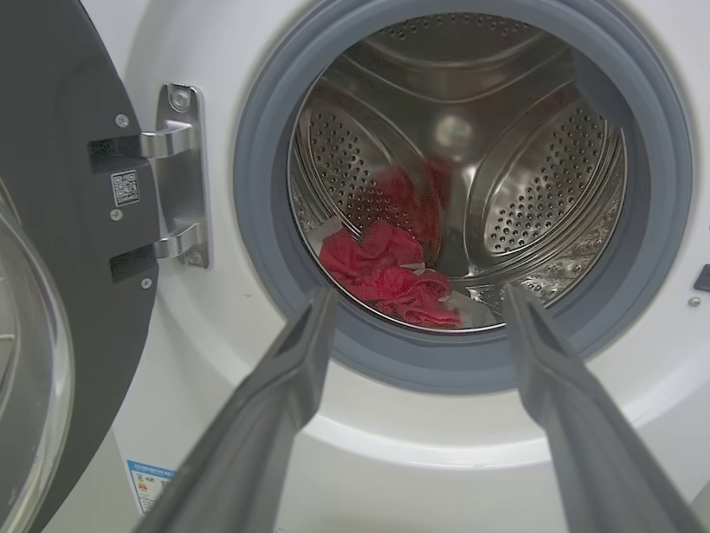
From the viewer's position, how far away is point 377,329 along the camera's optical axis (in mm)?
446

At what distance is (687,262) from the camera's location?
0.955 ft

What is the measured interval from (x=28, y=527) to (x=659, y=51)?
42.7 cm

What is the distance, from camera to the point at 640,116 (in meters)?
0.254

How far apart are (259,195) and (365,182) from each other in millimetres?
422

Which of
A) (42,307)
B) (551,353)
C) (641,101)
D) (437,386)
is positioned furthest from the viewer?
(437,386)

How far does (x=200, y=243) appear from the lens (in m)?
0.374

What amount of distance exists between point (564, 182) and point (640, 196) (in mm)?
399

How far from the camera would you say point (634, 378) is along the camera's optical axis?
1.138 ft

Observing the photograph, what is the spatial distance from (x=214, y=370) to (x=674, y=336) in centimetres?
40.9

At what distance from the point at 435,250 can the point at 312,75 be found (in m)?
0.514

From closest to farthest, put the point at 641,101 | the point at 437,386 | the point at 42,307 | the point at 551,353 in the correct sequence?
the point at 551,353 < the point at 42,307 < the point at 641,101 < the point at 437,386

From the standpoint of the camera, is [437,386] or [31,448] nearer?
[31,448]

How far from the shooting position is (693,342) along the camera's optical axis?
316 mm

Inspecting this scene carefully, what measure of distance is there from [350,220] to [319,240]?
111mm

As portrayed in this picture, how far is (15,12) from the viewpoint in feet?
0.706

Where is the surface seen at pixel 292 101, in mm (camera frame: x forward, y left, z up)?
(309, 43, 114)

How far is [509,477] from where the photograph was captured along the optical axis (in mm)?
408

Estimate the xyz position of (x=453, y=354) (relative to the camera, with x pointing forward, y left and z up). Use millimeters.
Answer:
(415, -97, -88)

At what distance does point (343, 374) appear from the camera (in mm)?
416

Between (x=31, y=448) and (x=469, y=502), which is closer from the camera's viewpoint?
(x=31, y=448)

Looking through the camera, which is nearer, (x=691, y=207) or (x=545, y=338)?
(x=545, y=338)

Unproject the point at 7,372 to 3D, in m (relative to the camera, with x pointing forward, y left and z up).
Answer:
(0.251, 0.183, -0.056)
